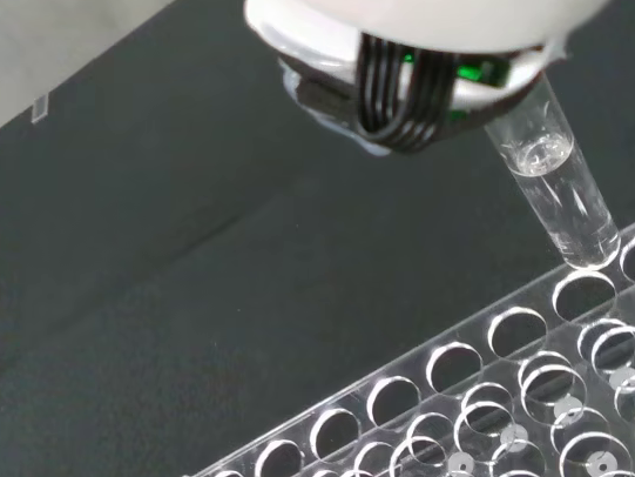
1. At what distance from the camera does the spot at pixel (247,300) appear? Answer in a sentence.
The spot at pixel (247,300) lies at roughly 40.9 cm from the camera.
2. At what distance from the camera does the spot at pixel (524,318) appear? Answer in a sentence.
The spot at pixel (524,318) lies at roughly 31.2 cm from the camera.
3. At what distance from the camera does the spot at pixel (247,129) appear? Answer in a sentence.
The spot at pixel (247,129) lies at roughly 50.8 cm from the camera.
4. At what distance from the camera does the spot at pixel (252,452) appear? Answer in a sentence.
The spot at pixel (252,452) lies at roughly 26.6 cm from the camera.
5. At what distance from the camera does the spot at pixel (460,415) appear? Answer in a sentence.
The spot at pixel (460,415) lies at roughly 29.5 cm from the camera.
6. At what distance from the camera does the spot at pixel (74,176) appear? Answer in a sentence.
The spot at pixel (74,176) lies at roughly 59.2 cm from the camera.
